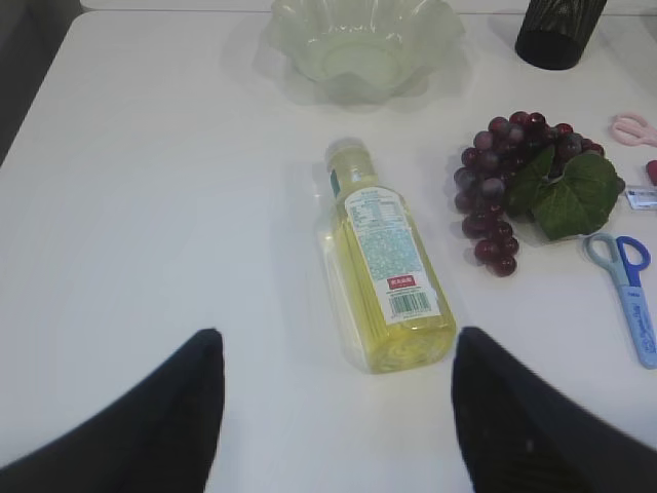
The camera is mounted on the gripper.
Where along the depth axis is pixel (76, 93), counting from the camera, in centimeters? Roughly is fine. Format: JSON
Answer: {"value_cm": 55}
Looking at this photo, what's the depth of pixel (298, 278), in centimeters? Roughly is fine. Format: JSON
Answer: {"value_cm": 41}
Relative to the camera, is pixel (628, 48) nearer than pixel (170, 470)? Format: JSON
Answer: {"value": false}
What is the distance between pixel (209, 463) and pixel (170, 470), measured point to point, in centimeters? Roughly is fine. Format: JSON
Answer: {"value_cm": 3}
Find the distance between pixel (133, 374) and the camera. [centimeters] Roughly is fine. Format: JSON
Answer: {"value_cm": 36}
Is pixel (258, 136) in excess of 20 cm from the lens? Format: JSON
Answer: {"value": true}
